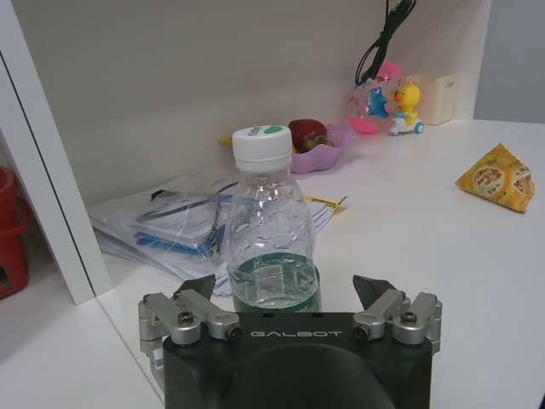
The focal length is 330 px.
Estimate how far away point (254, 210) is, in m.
0.188
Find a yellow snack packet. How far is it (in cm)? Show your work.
Position in the image: (496, 177)
Endpoints: (489, 200), (513, 154)
Size in pixels = √((513 - 489)² + (200 - 154)²) = 52 px
Actual size ≈ 6.6 cm
Distance = focal length × actual size / size in pixels = 330 × 6.6 / 52 = 41.9 cm
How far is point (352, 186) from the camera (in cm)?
55.6
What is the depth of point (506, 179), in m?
0.442
